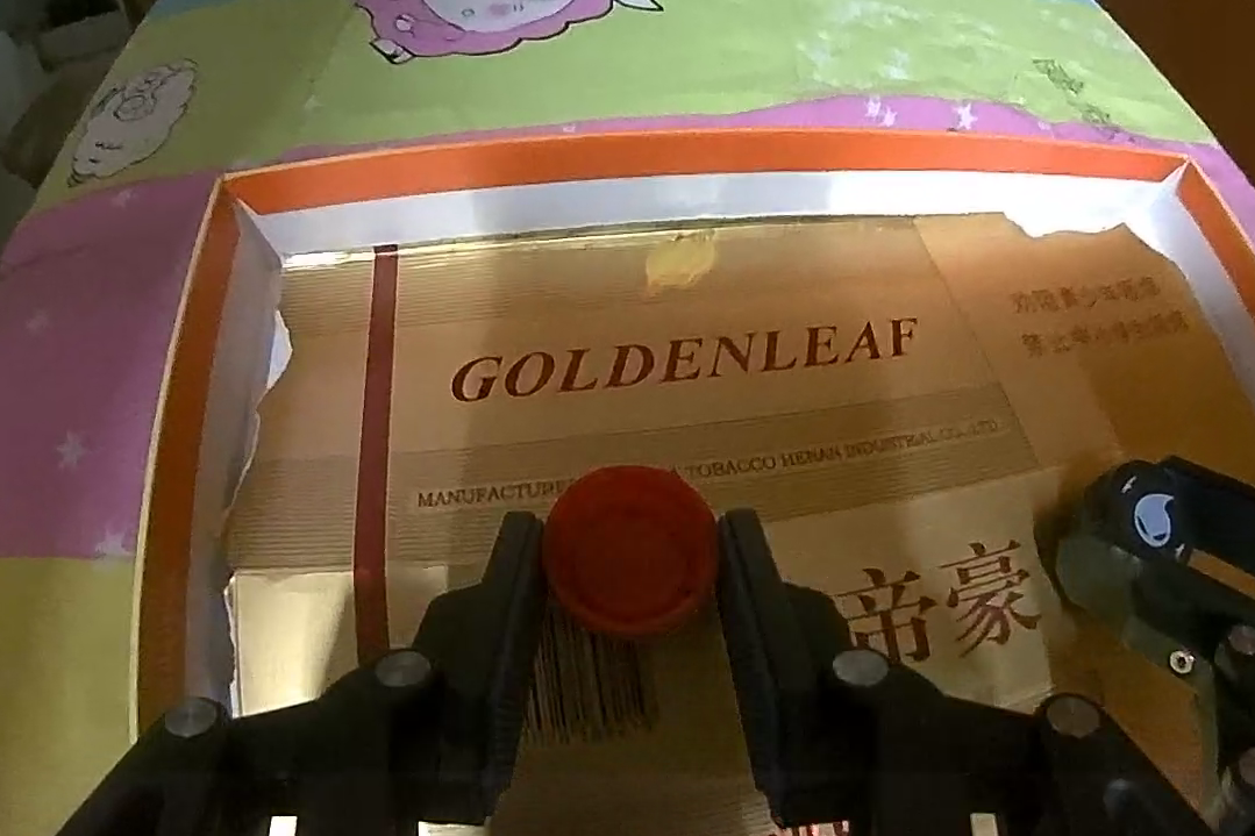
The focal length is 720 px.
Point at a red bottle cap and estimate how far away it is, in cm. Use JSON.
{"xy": [632, 544], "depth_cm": 11.7}
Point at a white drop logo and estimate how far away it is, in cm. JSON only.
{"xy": [1155, 508], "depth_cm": 12.1}
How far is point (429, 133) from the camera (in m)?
0.209
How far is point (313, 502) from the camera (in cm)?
13.5
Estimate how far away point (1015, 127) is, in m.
0.230
